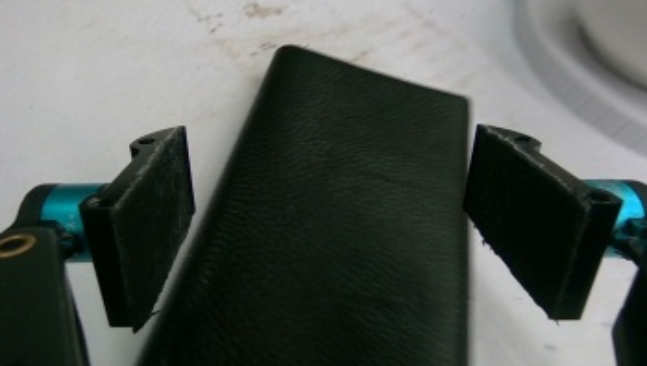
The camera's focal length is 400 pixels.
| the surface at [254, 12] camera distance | 8.7 in |
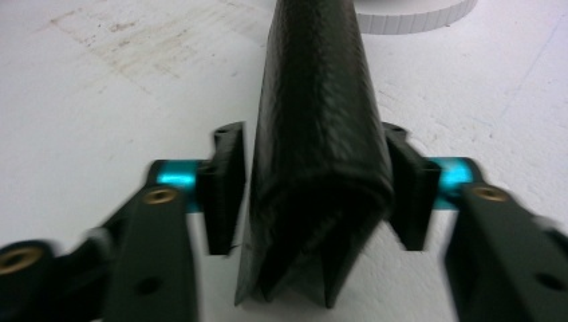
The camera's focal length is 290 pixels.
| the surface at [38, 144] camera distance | 6.9 in |
